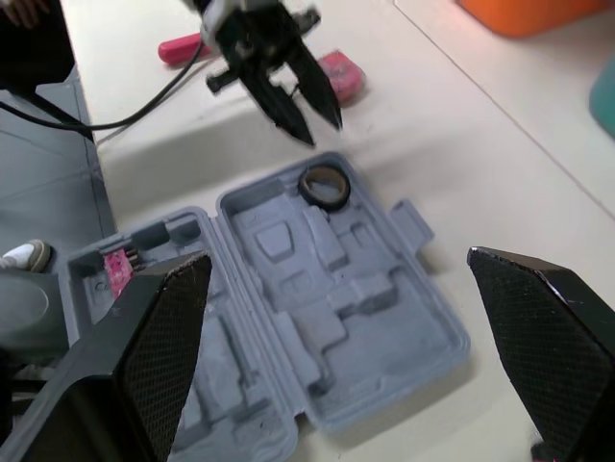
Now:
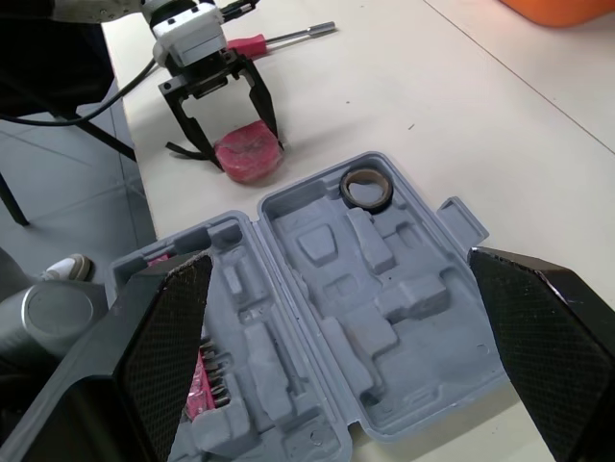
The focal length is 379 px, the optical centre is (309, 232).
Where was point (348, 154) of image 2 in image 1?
[307, 153]
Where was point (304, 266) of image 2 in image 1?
[260, 262]
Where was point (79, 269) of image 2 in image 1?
[38, 256]
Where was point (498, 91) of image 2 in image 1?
[455, 96]
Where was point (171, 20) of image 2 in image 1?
moved
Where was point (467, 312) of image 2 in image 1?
[412, 308]
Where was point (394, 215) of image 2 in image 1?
[349, 214]
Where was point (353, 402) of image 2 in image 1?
[300, 394]
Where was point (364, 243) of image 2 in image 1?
[319, 242]
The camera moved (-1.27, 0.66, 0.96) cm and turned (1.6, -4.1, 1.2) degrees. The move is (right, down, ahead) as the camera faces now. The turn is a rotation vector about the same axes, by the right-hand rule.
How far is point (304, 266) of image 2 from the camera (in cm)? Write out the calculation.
Match in image 1: (260, 262)
Lens distortion: small
Corrected for the turn = (260, 262) rotated by (-1.6, 4.1, -1.2) degrees = (288, 273)
Shift in x = 288 - 304 = -16 px
Pixels from centre = 288 - 309 = -21 px
Depth = (focal length * move right - pixels from centre * move ahead) / shift = (379 * (-1.27) - (-21) * 0.96) / (-16) = (-481.33 - (-20.16)) / (-16) = -461.17 / (-16) = 28.8 cm
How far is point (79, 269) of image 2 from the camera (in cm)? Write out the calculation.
Match in image 1: (38, 256)
Lens distortion: small
Corrected for the turn = (38, 256) rotated by (-1.6, 4.1, -1.2) degrees = (77, 270)
Shift in x = 77 - 79 = -2 px, too small to triangulate
Depth: about 121.9 cm
